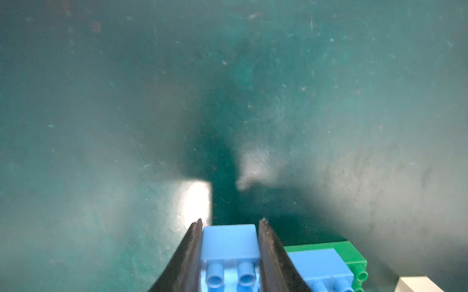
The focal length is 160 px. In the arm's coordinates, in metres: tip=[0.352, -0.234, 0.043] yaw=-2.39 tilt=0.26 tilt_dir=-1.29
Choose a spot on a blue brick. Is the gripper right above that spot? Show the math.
Blue brick: pixel (229, 258)
Spot straight below the gripper: (232, 234)
Gap right in the picture ≈ -0.004 m
Gap up in the picture ≈ 0.002 m
Picture right, in the arm's axes = (cos(yaw), sin(yaw)) = (cos(-2.39), sin(-2.39)) = (-0.731, -0.683)
Picture up, in the arm's axes = (-sin(yaw), cos(yaw)) = (0.683, -0.731)
Move = gap right × picture right + gap up × picture up = -0.004 × (-0.731, -0.683) + 0.002 × (0.683, -0.731) = (0.004, 0.001) m
Goal = tip + move = (0.352, -0.234) + (0.004, 0.001) = (0.356, -0.233) m
Length of the move = √(0.004² + 0.001²) = 0.004 m
Lined up (within 0.02 m)? 0.004 < 0.02, so yes
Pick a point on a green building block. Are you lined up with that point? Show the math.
Green building block: pixel (353, 259)
Spot straight below the gripper: (232, 234)
Gap right in the picture ≈ 0.095 m
Gap up in the picture ≈ -0.041 m
Picture right, in the arm's axes = (cos(yaw), sin(yaw)) = (cos(-2.39), sin(-2.39)) = (-0.731, -0.683)
Picture up, in the arm's axes = (-sin(yaw), cos(yaw)) = (0.683, -0.731)
Move = gap right × picture right + gap up × picture up = 0.095 × (-0.731, -0.683) + (-0.041) × (0.683, -0.731) = (-0.097, -0.035) m
Goal = tip + move = (0.352, -0.234) + (-0.097, -0.035) = (0.255, -0.269) m
Length of the move = √((-0.097)² + (-0.035)²) = 0.103 m
Lined up (within 0.02 m)? 0.103 ≥ 0.02, so no
